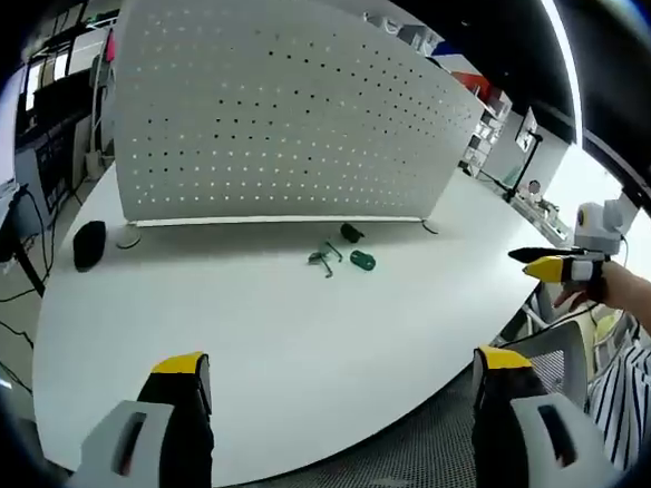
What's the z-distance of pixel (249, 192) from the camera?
37.1 cm

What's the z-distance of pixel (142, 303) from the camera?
22.6 cm

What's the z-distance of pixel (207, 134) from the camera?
27.8 cm

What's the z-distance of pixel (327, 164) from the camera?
39.3 cm

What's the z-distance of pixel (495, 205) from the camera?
118.8 cm

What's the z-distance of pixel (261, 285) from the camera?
31.3 cm

